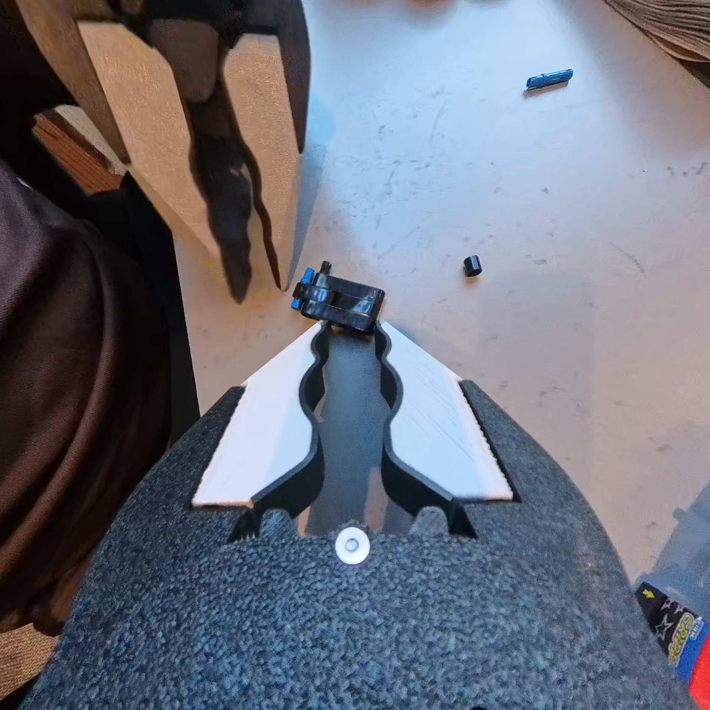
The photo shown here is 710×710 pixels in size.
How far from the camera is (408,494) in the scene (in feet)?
0.235

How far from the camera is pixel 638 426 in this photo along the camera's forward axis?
128 mm

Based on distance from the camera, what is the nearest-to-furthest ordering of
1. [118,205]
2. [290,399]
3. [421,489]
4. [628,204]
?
[421,489]
[290,399]
[628,204]
[118,205]

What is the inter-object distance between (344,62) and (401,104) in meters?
0.057

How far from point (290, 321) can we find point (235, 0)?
5.03 inches

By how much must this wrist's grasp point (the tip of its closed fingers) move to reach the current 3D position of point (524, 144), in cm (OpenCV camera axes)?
(9.7, -10.5, 1.6)

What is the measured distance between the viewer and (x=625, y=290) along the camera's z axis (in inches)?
5.61

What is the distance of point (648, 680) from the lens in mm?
41

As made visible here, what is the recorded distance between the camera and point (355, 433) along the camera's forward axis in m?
0.144

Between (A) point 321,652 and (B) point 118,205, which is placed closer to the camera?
(A) point 321,652

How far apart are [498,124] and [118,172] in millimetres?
919

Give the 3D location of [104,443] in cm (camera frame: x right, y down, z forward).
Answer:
(-17.2, 6.1, 20.4)

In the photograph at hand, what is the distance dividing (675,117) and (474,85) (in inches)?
4.24

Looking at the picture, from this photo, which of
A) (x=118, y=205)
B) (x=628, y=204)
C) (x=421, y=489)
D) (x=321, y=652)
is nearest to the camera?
(x=321, y=652)

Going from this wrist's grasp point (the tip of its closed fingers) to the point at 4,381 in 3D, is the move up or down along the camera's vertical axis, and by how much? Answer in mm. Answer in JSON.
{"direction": "down", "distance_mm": 29}

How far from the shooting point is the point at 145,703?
1.44 inches

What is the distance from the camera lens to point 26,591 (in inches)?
8.00

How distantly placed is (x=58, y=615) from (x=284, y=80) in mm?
389

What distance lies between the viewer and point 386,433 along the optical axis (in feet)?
0.259

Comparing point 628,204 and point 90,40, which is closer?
point 90,40

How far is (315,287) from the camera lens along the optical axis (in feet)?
0.518

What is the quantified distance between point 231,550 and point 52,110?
3.147 feet

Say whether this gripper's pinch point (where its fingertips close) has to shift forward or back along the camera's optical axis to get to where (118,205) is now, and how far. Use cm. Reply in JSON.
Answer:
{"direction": "forward", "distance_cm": 17.0}

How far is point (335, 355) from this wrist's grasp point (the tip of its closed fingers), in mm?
17

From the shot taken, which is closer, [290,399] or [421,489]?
[421,489]

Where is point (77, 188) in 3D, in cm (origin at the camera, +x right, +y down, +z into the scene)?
(-32.9, -19.7, 35.2)

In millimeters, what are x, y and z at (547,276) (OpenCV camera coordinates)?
(96, -39, 149)
